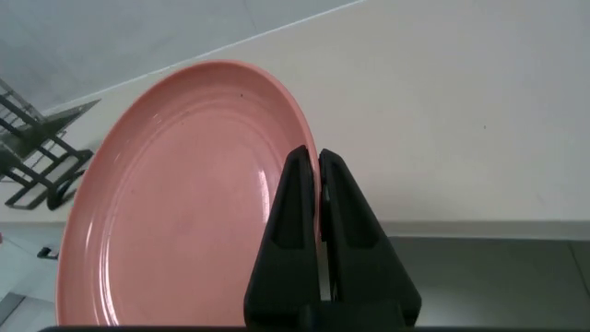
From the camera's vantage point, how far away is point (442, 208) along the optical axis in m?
0.203

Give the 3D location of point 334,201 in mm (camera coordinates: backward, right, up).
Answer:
(-90, 12, -10)

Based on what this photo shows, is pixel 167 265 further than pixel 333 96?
No

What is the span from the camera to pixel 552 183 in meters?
0.186

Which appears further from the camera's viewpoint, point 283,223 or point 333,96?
point 333,96

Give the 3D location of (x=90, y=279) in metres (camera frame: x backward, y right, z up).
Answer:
(-0.162, -0.110, -0.061)

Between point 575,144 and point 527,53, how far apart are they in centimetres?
14.4

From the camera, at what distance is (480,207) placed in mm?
193

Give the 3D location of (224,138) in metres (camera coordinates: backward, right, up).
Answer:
(-0.160, -0.037, 0.015)

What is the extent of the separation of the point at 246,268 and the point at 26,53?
140.4cm

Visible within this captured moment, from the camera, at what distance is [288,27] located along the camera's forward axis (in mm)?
725

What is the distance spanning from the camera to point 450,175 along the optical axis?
8.72 inches

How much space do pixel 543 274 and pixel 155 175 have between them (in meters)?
0.559

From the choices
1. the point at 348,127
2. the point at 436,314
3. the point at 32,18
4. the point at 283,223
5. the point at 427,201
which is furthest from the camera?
the point at 32,18

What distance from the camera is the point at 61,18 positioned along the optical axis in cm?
92.0

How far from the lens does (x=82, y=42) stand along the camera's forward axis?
0.977 meters

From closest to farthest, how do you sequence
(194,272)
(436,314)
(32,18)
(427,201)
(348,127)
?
1. (194,272)
2. (427,201)
3. (348,127)
4. (436,314)
5. (32,18)

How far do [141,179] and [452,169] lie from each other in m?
0.214

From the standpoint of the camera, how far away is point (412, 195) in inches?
8.71

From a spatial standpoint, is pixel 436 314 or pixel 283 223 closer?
pixel 283 223

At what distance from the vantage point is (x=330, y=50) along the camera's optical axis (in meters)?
0.511

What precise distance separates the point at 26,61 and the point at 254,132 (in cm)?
141.7

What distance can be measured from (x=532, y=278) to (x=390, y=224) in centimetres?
40.4
